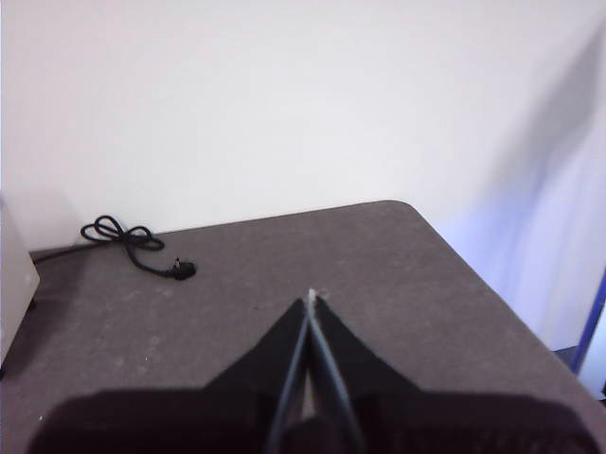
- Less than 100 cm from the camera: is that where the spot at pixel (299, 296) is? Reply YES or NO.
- YES
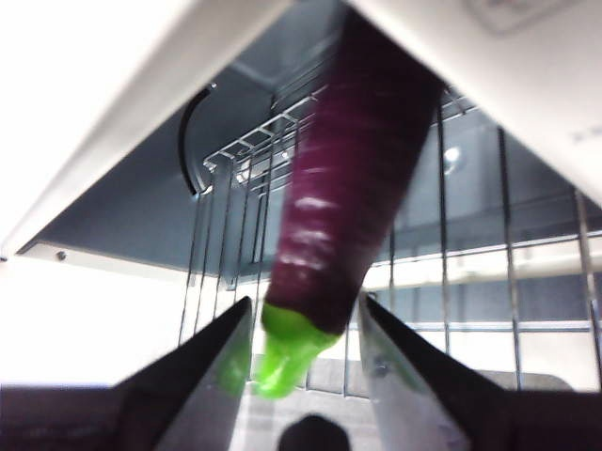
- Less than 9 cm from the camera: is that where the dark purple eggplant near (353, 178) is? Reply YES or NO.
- NO
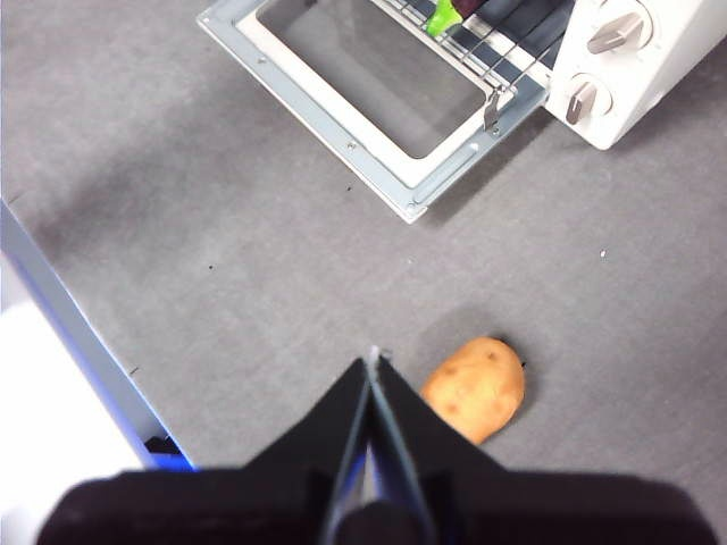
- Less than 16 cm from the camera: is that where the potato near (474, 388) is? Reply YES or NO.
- NO
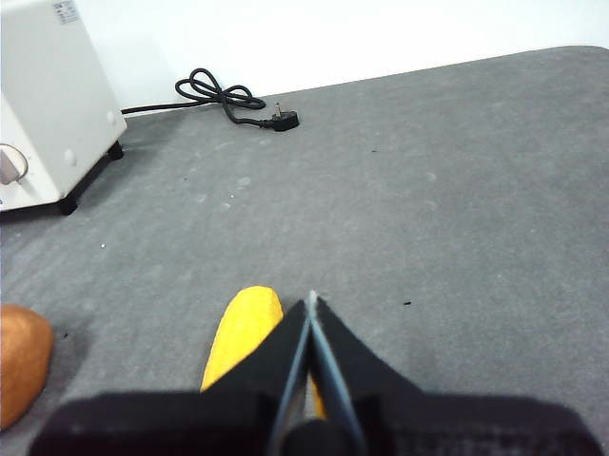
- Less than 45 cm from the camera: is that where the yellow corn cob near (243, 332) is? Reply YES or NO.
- YES
